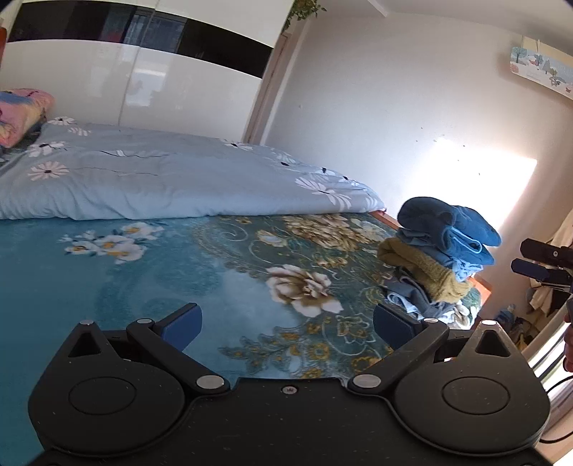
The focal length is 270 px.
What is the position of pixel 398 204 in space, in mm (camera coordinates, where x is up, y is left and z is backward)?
(318, -972, -2288)

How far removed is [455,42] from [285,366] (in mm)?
2768

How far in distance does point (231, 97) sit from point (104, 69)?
101.7cm

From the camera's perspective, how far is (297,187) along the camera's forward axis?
992mm

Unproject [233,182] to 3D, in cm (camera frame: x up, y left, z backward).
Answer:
(17.6, 17.8, -80.3)

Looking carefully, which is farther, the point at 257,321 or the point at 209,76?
the point at 209,76

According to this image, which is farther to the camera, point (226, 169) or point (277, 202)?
point (226, 169)

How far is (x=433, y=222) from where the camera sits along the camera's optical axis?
494 mm

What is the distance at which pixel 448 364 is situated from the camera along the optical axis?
62 millimetres

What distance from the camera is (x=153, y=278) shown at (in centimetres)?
40.3

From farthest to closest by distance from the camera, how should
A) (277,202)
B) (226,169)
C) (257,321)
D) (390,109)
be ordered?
(390,109), (226,169), (277,202), (257,321)

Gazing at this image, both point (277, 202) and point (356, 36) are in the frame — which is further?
point (356, 36)

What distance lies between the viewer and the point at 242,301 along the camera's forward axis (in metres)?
0.430

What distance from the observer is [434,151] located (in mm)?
1958

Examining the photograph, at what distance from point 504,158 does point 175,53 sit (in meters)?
2.525

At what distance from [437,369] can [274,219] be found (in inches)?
29.15

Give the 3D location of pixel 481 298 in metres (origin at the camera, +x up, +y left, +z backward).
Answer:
(-0.221, -0.724, -0.816)

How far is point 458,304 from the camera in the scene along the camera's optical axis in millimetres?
674

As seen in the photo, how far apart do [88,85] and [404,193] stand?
8.601 ft

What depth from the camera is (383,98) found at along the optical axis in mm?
2264

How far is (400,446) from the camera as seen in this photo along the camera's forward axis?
0.038 m

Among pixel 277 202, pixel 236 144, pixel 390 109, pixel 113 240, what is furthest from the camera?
pixel 390 109

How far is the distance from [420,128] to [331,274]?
2064 millimetres
